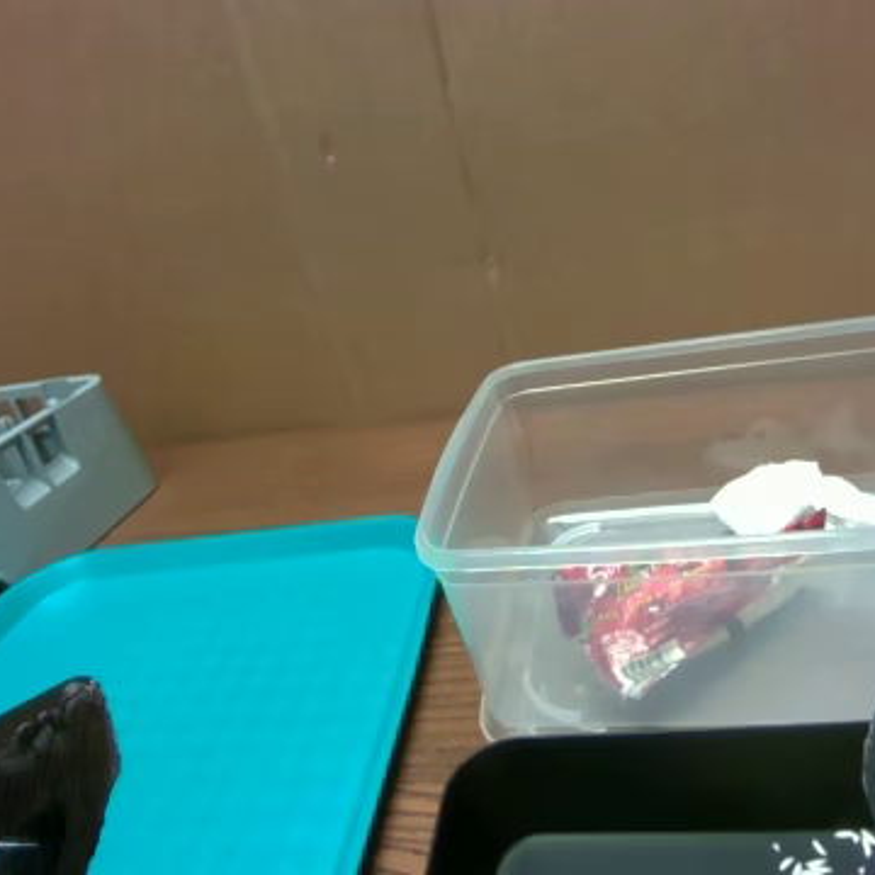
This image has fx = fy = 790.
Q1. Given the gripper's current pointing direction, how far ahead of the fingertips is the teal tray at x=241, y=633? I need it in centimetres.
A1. 28.6 cm

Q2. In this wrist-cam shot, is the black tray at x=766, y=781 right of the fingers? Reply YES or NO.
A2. YES

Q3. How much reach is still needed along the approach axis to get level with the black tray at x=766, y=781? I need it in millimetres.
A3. 125 mm

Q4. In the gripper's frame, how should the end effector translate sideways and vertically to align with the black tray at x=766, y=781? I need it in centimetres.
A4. 9.5 cm to the right / 14.9 cm down

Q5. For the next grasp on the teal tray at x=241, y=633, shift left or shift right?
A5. Left

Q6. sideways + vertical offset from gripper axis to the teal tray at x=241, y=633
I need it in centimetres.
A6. 14.1 cm to the left / 21.6 cm down

